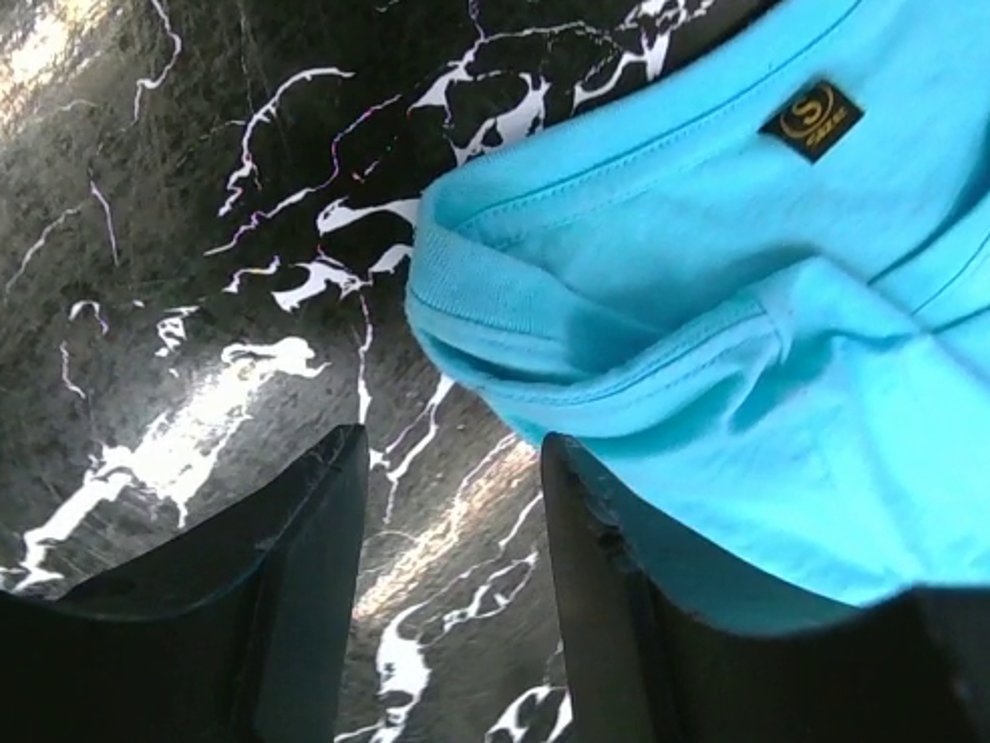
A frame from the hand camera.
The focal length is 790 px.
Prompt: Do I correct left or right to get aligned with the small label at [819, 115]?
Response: Horizontally, the small label at [819, 115] is offset from the gripper to the right.

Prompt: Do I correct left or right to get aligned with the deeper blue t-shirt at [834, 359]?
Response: Horizontally, the deeper blue t-shirt at [834, 359] is offset from the gripper to the right.

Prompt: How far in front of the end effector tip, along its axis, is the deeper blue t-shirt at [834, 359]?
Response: The along-axis distance from the fingertips to the deeper blue t-shirt at [834, 359] works out to 0.050 metres.

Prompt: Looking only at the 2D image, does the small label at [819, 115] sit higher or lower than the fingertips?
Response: In the 2D image, the small label at [819, 115] appears higher than the fingertips.

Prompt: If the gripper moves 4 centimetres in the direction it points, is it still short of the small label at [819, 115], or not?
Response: Yes.

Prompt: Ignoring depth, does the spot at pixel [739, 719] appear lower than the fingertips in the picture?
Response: Yes.

